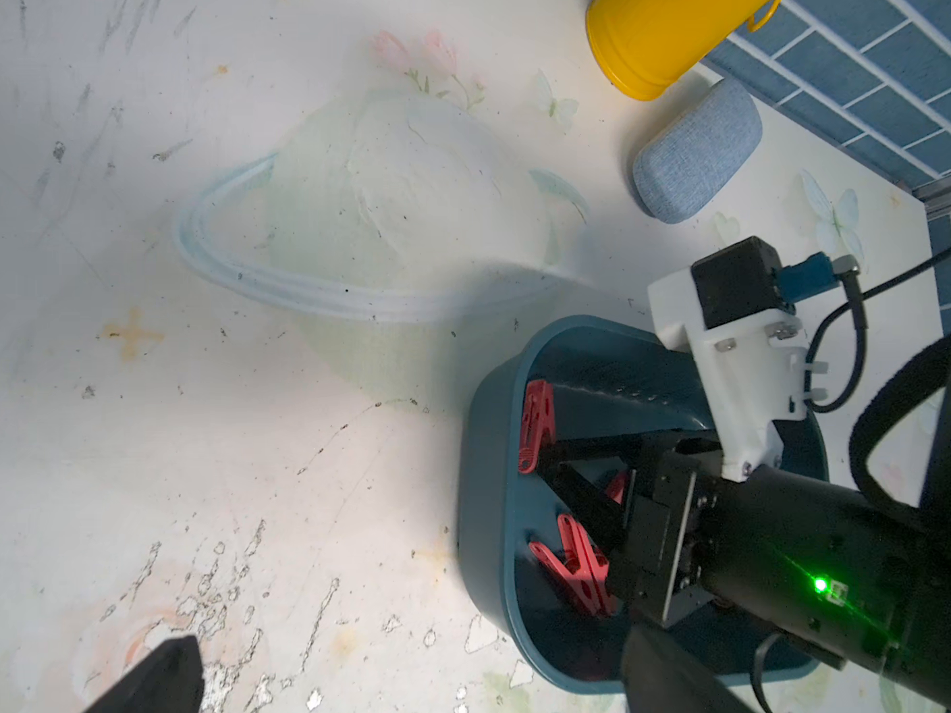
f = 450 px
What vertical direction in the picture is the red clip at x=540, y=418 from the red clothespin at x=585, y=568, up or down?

up

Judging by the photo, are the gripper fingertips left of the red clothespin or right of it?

left

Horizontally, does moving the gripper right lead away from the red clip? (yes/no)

no

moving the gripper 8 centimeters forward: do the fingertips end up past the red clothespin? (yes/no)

no

